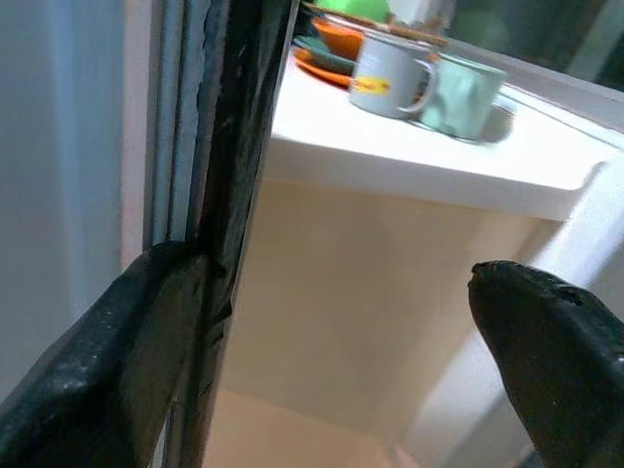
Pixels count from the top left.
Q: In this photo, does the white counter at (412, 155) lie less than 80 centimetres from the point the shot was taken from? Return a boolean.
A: True
